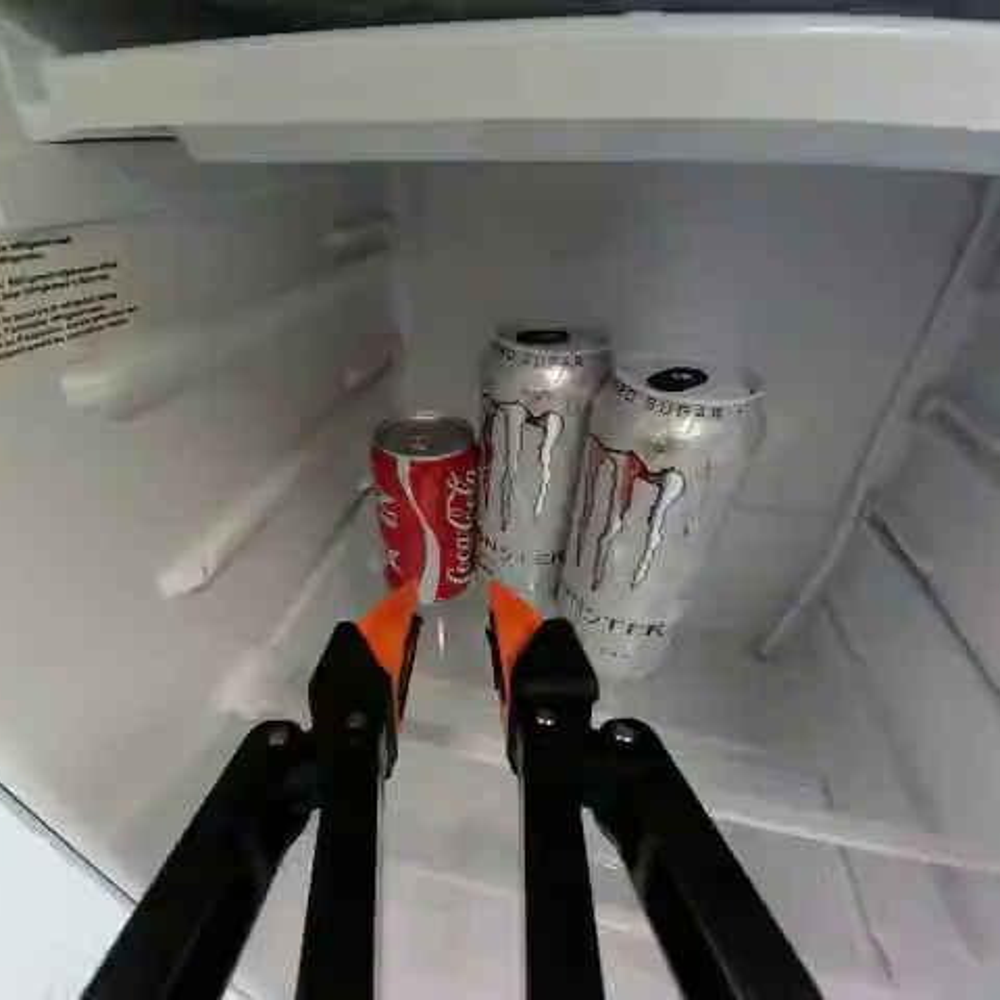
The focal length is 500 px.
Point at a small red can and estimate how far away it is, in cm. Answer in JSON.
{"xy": [428, 507], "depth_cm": 25.7}
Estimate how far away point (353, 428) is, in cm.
34.9
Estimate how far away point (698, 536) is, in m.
0.205
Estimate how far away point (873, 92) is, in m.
0.087
